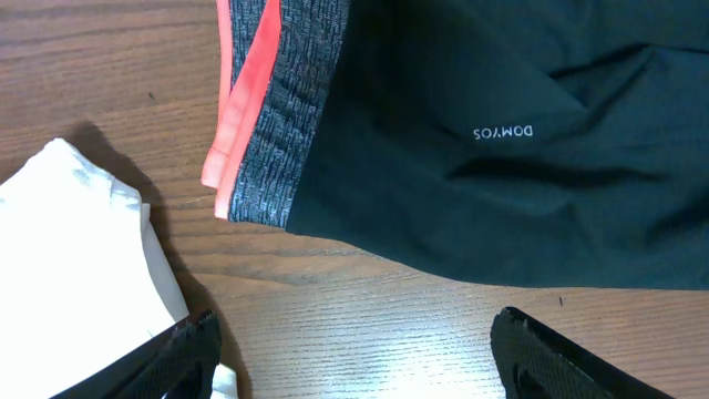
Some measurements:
[request] Should the camera swing right or left to carry the black fabric at column 507, row 165 away from the centre of the view?
[reply] left
[request] If the robot turned its wrist camera as little as possible so that the black fabric at column 507, row 165 just slipped out of view, would it turn right or left?
[reply] left
